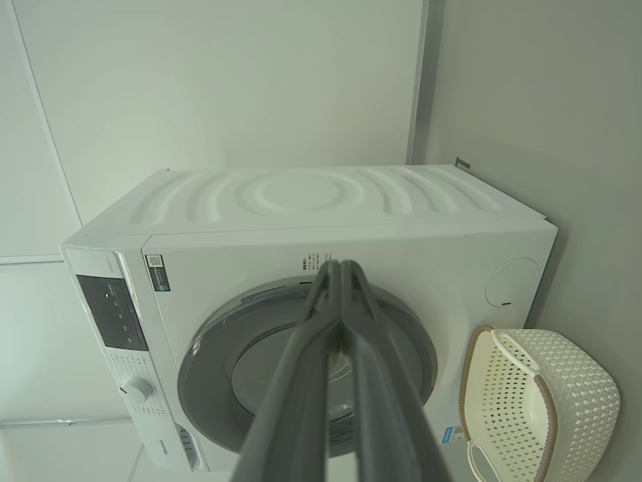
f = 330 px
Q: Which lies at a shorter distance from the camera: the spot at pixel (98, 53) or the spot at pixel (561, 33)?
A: The spot at pixel (561, 33)
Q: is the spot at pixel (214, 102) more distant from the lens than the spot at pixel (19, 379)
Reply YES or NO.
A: NO
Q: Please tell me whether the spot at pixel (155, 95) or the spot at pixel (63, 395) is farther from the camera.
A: The spot at pixel (63, 395)
